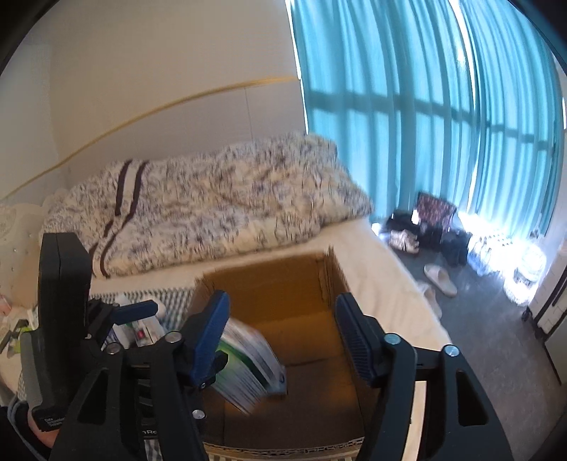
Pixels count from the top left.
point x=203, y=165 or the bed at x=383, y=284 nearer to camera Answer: the bed at x=383, y=284
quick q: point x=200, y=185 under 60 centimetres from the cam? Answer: nope
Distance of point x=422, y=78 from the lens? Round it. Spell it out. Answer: one hundred four centimetres
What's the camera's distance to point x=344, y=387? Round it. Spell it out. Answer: twenty-eight centimetres
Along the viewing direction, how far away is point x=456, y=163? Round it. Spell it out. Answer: one hundred thirty-seven centimetres
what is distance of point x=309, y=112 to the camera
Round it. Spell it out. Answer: one hundred twenty-three centimetres
